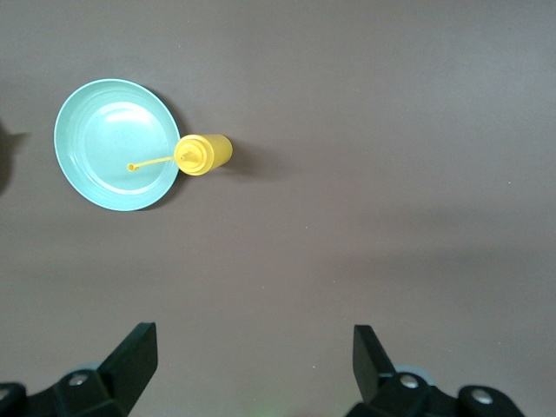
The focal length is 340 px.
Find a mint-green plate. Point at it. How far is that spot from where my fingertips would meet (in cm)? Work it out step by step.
Where the fingertips would meet: at (258, 332), depth ≈ 16.4 cm
Mint-green plate: at (115, 125), depth ≈ 52.2 cm
Forward = object depth - fingertip depth = 52.2 - 16.4 = 35.8 cm
Right of the fingertips ≈ -24.7 cm
Down from the fingertips ≈ -19.2 cm
Straight-line distance = √(forward² + right² + down²) = √(35.8² + (-24.7)² + (-19.2)²) = 47.5 cm
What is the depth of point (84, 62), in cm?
51.0
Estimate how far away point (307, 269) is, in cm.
56.5
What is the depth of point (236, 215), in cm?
55.0
